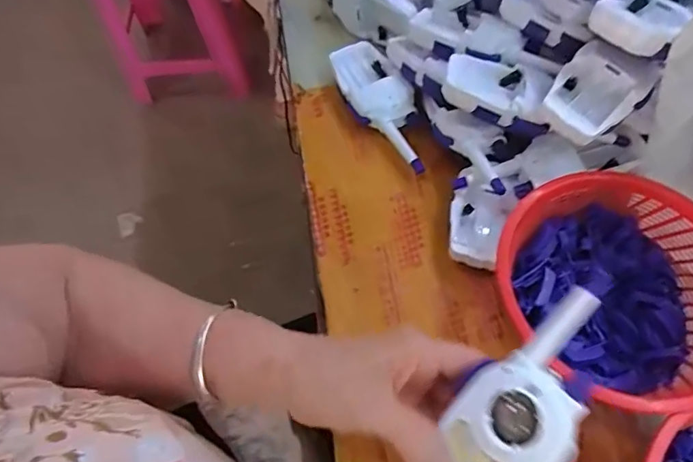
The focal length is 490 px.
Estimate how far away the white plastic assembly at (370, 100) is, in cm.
49.7
